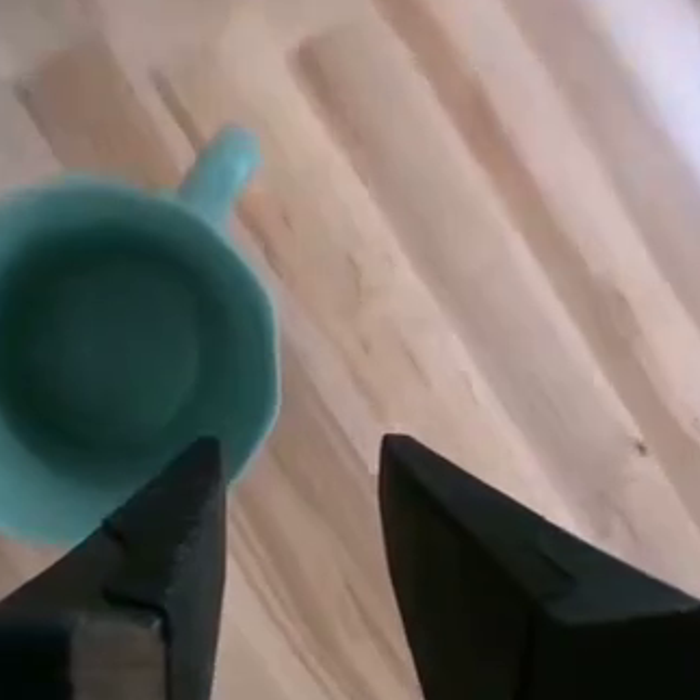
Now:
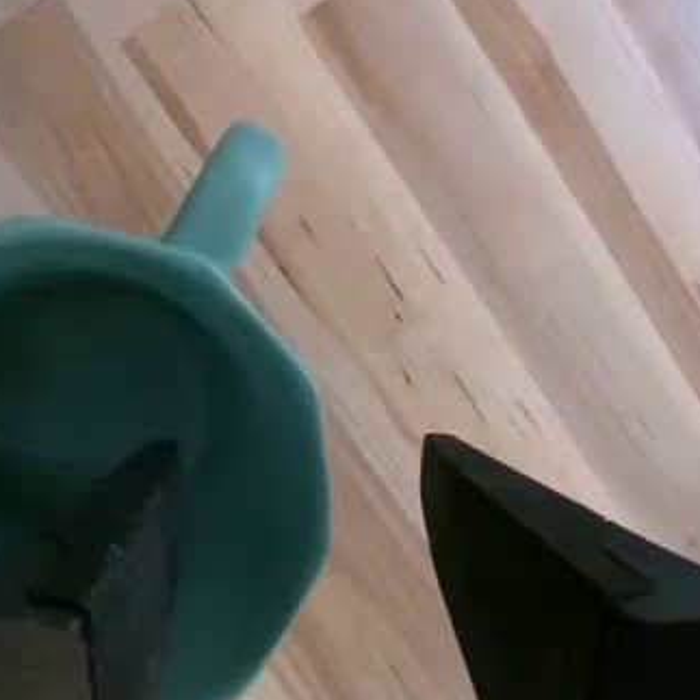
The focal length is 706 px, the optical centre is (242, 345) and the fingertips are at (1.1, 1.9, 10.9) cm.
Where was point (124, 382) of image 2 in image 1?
[137, 333]
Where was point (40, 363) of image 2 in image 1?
[73, 314]
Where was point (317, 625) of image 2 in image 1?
[287, 546]
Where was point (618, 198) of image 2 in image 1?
[540, 212]
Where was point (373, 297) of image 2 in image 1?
[341, 282]
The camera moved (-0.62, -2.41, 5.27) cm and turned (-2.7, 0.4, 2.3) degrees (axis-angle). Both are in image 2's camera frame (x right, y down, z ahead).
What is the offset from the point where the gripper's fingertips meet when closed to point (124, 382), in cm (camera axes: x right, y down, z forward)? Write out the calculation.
Same point in image 1: (137, 333)
Lens distortion: small
Corrected for the turn = (137, 333) rotated by (2.7, -0.4, -2.3) degrees = (131, 304)
Parallax in y = 304 − 382 = -78 px
Pixels from centre = 304 − 345 = -41 px
Depth = (focal length × move down − pixels from centre × move ahead) / parallax = (706 × (-2.41) − (-41) × 5.27) / (-78) = (-1701.46 − (-216.07)) / (-78) = -1485.39 / (-78) = 19.0 cm
Right of the camera = (x − centre x) × depth / focal length = (124 − 242) × 19.0 / 706 = -3.2 cm
Down from the camera = (y − centre y) × depth / focal length = (382 − 345) × 19.0 / 706 = 1.0 cm
From the fingertips = (right, down, depth) − fingertips = (-3.2, 1.0, 19.0) − (1.1, 1.9, 10.9) = (-4.3, -0.9, 8.1) cm
Would closing now pinch that exact spot? no
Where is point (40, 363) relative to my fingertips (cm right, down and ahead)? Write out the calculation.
Same point in image 1: (73, 314)
Lens distortion: small
Corrected for the turn = (73, 314) rotated by (2.7, -0.4, -2.3) degrees = (65, 287)
Parallax in y = 287 − 363 = -76 px
Pixels from centre = 287 − 345 = -58 px
Depth = (focal length × move down − pixels from centre × move ahead) / parallax = (706 × (-2.41) − (-58) × 5.27) / (-76) = (-1701.46 − (-305.66)) / (-76) = -1395.8 / (-76) = 18.4 cm
Right of the camera = (x − centre x) × depth / focal length = (40 − 242) × 18.4 / 706 = -5.3 cm
Down from the camera = (y − centre y) × depth / focal length = (363 − 345) × 18.4 / 706 = 0.5 cm
From the fingertips = (right, down, depth) − fingertips = (-5.3, 0.5, 18.4) − (1.1, 1.9, 10.9) = (-6.4, -1.4, 7.5) cm
Would closing now pinch that exact spot? no
